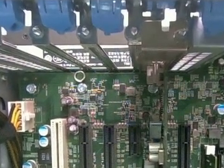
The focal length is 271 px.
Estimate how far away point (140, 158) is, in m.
0.229
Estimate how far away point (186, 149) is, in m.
0.224
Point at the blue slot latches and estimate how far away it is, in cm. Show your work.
Position in the image: (105, 15)
Endpoints: (91, 16), (123, 16)
Size in pixels = 123 - 91 = 32 px
Actual size ≈ 1.2 cm
Depth = focal length × actual size / size in pixels = 271 × 1.2 / 32 = 10.2 cm
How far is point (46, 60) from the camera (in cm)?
16.9
